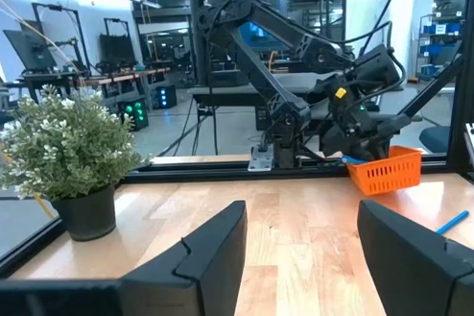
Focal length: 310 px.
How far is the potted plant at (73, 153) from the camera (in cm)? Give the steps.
Physical size ≈ 14.1 cm
Opposite edges: (44, 197), (105, 107)
Size in pixels = √((105 − 44)² + (197 − 107)²) = 109 px
Depth = focal length × physical size / size in pixels = 310 × 14.1 / 109 = 40.1 cm
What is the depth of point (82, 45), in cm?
392.4
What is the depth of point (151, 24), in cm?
455.7
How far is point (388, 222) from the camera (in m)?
0.086
